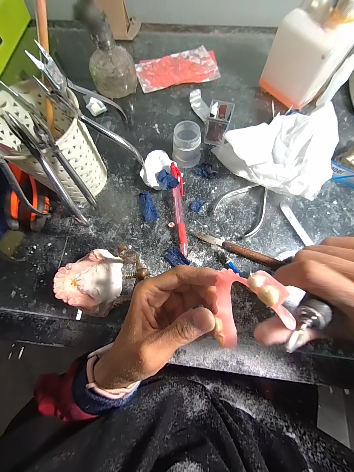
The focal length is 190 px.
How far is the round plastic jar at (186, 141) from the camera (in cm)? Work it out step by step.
Edges: (187, 120), (185, 168)
True span ≈ 7.1 cm
Span in pixels = √((187 - 185)² + (168 - 120)²) = 48 px
Distance = focal length × true span / span in pixels = 190 × 7.1 / 48 = 28.1 cm
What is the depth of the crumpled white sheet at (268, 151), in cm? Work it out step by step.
Edges: (211, 151), (334, 151)
True span ≈ 17.4 cm
Span in pixels = 334 - 211 = 123 px
Distance = focal length × true span / span in pixels = 190 × 17.4 / 123 = 26.9 cm
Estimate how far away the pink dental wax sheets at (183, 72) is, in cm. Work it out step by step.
Edges: (138, 80), (216, 61)
True span ≈ 15.4 cm
Span in pixels = √((216 - 138)² + (80 - 61)²) = 80 px
Distance = focal length × true span / span in pixels = 190 × 15.4 / 80 = 36.6 cm
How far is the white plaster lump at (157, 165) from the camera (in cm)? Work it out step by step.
Edges: (161, 150), (151, 188)
True span ≈ 5.9 cm
Span in pixels = √((161 - 151)² + (188 - 150)²) = 39 px
Distance = focal length × true span / span in pixels = 190 × 5.9 / 39 = 28.7 cm
